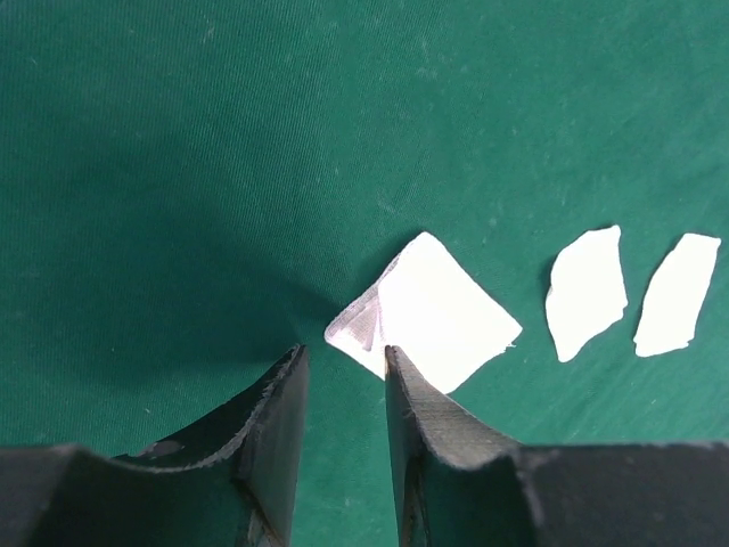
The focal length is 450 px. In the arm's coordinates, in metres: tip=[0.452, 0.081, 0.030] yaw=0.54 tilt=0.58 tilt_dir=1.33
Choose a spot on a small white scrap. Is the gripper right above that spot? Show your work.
Small white scrap: pixel (681, 278)
Where the gripper would land: (332, 330)
Offset right in the picture ≈ 0.211 m
Offset up in the picture ≈ -0.021 m, after correcting for the viewing angle (in raw pixels, the point is above the landing spot)
Picture right, in the arm's axes = (cos(yaw), sin(yaw)) = (cos(0.54), sin(0.54)) = (0.858, 0.514)
Picture up, in the arm's axes = (-sin(yaw), cos(yaw)) = (-0.514, 0.858)
Move = offset right × picture right + offset up × picture up = 0.211 × (0.858, 0.514) + (-0.021) × (-0.514, 0.858) = (0.192, 0.090) m
Goal = tip + move = (0.452, 0.081) + (0.192, 0.090) = (0.644, 0.171) m
Distance to move = √(0.192² + 0.090²) = 0.212 m
Lined up (within 0.02 m)? 0.212 ≥ 0.02, so no
